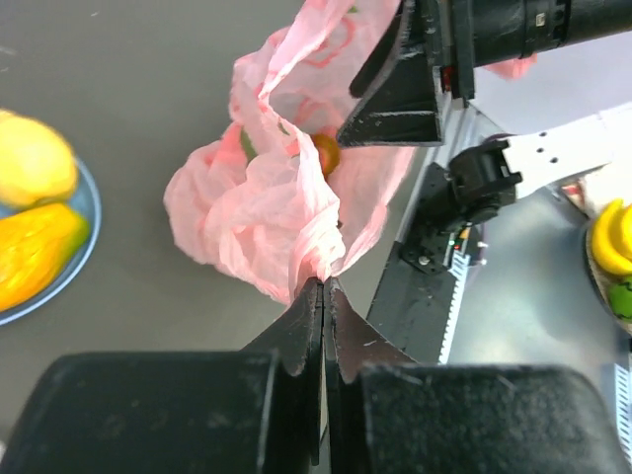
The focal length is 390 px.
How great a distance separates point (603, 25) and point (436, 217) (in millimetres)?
333

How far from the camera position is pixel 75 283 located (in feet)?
1.155

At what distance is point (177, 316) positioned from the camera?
1.254 ft

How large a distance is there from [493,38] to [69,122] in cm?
40.8

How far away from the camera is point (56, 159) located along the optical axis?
321 millimetres

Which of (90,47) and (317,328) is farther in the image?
(90,47)

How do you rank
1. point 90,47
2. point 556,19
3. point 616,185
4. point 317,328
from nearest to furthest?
1. point 317,328
2. point 556,19
3. point 90,47
4. point 616,185

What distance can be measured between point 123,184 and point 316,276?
348 mm

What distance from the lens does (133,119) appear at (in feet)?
1.434

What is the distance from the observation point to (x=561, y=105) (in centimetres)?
70.9

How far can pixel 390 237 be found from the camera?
21.56 inches

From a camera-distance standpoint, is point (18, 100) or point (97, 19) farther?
point (97, 19)

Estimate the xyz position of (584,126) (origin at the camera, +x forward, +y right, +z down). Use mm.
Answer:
(434, 299, -126)

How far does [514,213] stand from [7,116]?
0.724 m

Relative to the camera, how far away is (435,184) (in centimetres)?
61.7

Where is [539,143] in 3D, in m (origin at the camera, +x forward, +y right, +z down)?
(0.446, 0.255, -0.110)

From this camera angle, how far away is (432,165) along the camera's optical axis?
0.637m
